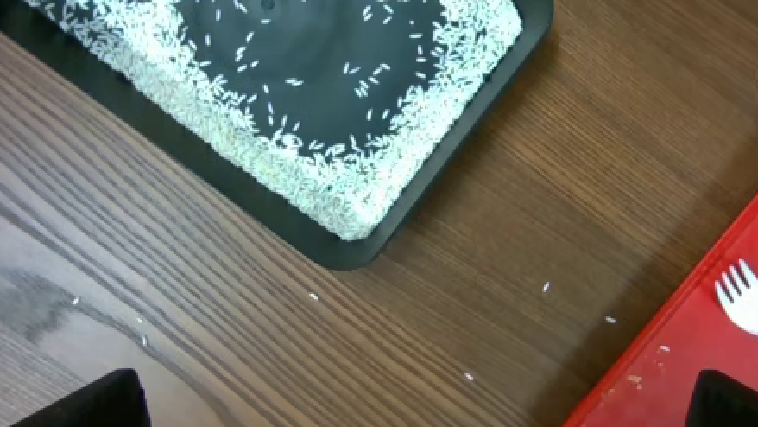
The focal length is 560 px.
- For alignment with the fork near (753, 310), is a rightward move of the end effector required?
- yes
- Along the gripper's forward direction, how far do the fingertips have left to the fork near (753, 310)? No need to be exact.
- About 8 in.
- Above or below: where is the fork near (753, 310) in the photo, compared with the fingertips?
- Above.
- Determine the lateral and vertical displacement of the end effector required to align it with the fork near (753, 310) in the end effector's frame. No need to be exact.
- Right by 8 in, down by 5 in.
